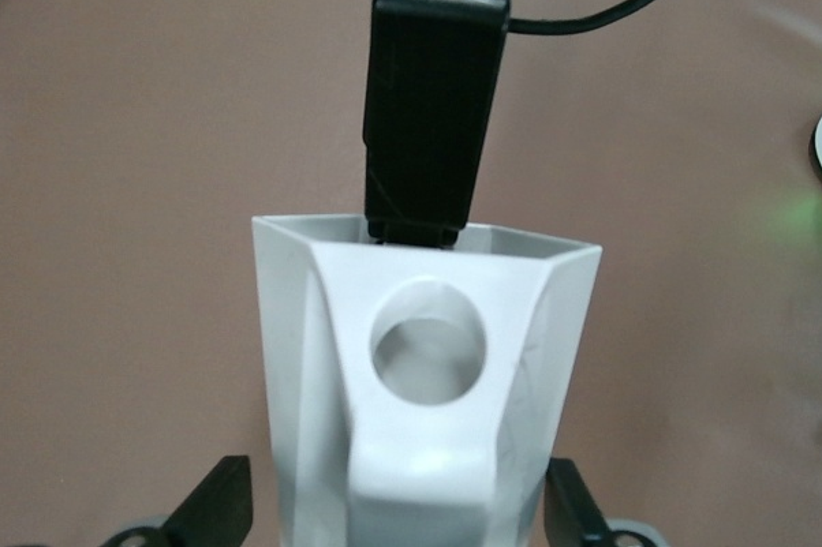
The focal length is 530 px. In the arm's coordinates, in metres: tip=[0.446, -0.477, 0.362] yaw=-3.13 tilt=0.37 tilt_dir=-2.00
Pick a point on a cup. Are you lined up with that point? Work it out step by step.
Cup: pixel (418, 424)
Going straight down, the gripper lands at: (397, 492)
Offset right in the picture ≈ -0.002 m
Offset up in the picture ≈ 0.020 m
Picture right, in the arm's axes = (cos(yaw), sin(yaw)) = (cos(-3.13), sin(-3.13)) = (-1.000, -0.012)
Picture up, in the arm's axes = (-sin(yaw), cos(yaw)) = (0.012, -1.000)
Move = offset right × picture right + offset up × picture up = -0.002 × (-1.000, -0.012) + 0.020 × (0.012, -1.000) = (0.002, -0.020) m
Goal = tip + move = (0.446, -0.477) + (0.002, -0.020) = (0.448, -0.497) m
Length of the move = √(0.002² + (-0.020)²) = 0.02010 m
Lined up (within 0.02 m)? 0.02010 ≥ 0.02, so no
